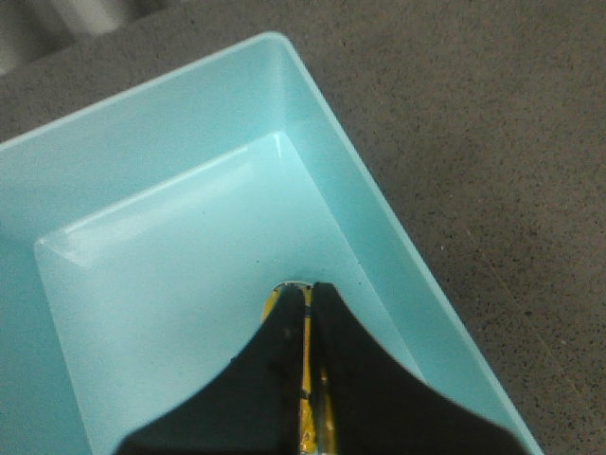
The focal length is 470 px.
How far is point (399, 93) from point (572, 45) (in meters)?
0.17

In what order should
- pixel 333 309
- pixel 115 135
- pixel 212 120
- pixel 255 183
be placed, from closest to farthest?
pixel 333 309 → pixel 115 135 → pixel 212 120 → pixel 255 183

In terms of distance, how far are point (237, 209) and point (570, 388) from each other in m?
0.27

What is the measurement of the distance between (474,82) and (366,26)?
113 millimetres

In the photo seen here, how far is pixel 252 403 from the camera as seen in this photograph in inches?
2.47

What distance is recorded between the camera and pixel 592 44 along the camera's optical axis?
1.422 feet

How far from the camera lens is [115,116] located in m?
0.29

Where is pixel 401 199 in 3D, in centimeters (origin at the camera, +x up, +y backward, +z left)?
(0.7, -37.2, -7.8)

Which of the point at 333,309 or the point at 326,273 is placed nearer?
the point at 333,309

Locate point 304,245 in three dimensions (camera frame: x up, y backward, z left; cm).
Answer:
(-2.8, -35.6, -0.1)

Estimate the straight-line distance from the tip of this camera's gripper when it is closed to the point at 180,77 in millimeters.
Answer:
219

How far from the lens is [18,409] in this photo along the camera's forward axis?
250 millimetres

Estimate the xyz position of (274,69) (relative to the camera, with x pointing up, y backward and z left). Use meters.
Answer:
(0.094, -0.318, 0.020)

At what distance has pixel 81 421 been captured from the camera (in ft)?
1.00

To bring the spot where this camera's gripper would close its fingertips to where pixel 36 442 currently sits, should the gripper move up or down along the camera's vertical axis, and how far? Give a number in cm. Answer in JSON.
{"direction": "down", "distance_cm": 9.2}

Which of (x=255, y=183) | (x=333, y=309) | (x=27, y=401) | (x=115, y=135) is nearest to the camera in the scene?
(x=333, y=309)

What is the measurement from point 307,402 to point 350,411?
1.87 inches

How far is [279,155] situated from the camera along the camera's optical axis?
1.258 feet

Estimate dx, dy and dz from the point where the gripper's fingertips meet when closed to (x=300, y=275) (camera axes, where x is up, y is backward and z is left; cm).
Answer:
(-1.7, -23.1, 0.2)

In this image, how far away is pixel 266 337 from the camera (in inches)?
3.33

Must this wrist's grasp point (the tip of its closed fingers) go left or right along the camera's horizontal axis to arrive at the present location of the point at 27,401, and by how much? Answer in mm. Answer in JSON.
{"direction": "left", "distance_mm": 152}

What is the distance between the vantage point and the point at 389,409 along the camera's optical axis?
61 millimetres

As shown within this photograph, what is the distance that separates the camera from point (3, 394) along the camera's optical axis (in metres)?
0.24

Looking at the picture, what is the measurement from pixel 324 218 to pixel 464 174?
121 mm

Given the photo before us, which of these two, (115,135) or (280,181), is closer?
(115,135)

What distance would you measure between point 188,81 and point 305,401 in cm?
23.7
